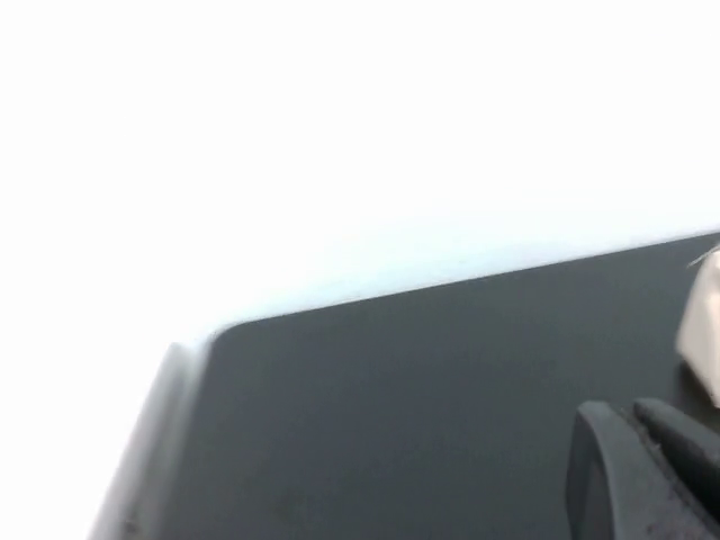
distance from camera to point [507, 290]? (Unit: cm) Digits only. 61.7
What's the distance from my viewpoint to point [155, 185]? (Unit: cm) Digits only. 58.3
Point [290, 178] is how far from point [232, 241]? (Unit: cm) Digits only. 8.2
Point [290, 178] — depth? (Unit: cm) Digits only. 59.1
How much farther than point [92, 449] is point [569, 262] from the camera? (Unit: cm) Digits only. 8.7
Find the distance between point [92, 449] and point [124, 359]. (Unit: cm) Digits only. 12.7
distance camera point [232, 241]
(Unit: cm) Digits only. 61.8
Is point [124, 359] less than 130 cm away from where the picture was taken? Yes
